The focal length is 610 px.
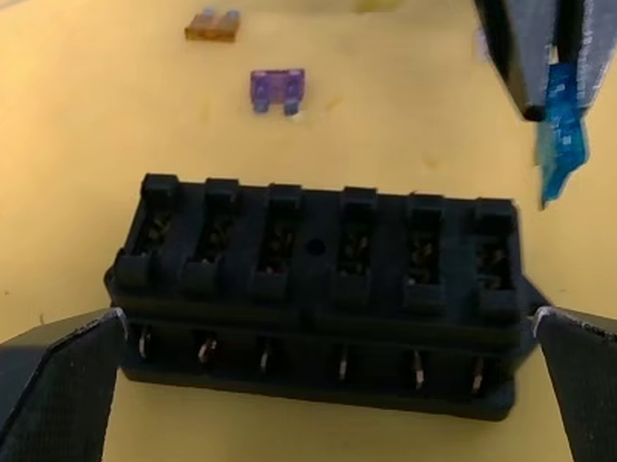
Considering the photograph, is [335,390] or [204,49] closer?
[335,390]

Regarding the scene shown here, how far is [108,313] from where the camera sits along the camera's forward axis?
95 mm

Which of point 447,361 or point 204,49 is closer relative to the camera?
point 447,361

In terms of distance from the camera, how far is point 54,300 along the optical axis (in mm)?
162

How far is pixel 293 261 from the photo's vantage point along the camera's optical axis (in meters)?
0.14

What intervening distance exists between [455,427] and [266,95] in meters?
0.12

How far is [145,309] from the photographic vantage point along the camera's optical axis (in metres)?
0.13

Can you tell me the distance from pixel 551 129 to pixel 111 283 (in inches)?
3.92

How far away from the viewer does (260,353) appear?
0.14 m

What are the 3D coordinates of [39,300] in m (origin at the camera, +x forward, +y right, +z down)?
(0.162, -0.075, 0.019)

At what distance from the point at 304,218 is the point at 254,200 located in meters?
0.01

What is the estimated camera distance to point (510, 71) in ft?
0.37

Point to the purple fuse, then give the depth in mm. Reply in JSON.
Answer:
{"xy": [278, 88], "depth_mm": 203}

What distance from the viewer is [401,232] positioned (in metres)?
0.14

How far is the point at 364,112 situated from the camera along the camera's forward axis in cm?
20.2

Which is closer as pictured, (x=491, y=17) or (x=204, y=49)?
(x=491, y=17)

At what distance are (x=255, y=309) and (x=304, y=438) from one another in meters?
0.04

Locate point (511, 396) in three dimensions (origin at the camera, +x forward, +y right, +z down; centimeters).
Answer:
(13.7, 4.6, 3.8)
